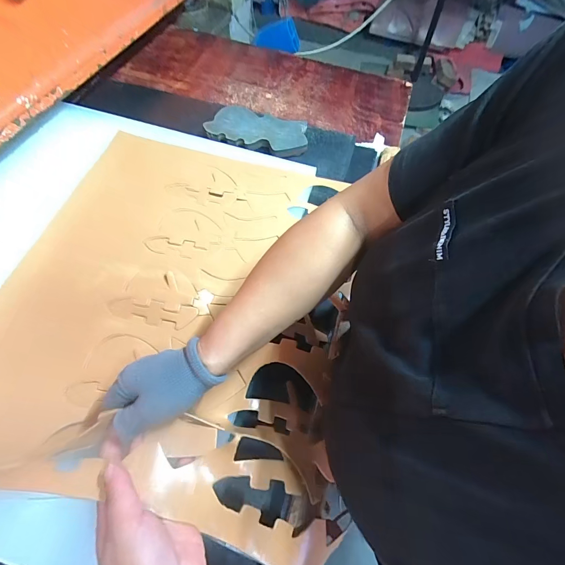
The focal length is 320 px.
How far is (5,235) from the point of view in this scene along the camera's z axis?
0.647m

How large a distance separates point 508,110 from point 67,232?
0.500 metres

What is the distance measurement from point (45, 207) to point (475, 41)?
2.698 m

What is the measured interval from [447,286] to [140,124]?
602 millimetres

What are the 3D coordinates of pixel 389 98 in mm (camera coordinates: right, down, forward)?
(247, -425, 741)

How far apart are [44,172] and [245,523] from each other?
0.694 m

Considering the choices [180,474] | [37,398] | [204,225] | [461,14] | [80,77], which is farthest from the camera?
[461,14]

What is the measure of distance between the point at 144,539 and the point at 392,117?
0.813 metres

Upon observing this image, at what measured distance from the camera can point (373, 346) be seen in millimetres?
232

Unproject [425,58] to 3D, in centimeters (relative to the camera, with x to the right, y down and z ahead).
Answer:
(86.7, -136.4, 195.5)

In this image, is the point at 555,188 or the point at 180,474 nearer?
the point at 555,188

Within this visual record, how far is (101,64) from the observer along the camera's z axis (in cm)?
58.7

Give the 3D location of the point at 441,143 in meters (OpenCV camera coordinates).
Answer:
(0.117, -0.102, 0.236)

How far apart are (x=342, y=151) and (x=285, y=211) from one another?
22.6cm

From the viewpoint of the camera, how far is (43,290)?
398 mm

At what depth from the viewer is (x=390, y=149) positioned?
2.080 ft

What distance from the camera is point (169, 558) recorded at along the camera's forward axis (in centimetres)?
22.4

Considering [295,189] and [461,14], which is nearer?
[295,189]

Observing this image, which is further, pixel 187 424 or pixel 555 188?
pixel 187 424

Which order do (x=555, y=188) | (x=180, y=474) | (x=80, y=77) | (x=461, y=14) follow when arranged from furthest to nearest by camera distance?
(x=461, y=14) > (x=80, y=77) > (x=180, y=474) > (x=555, y=188)

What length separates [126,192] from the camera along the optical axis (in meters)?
0.499

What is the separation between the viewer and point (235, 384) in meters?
0.372

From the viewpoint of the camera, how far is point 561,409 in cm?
13.9
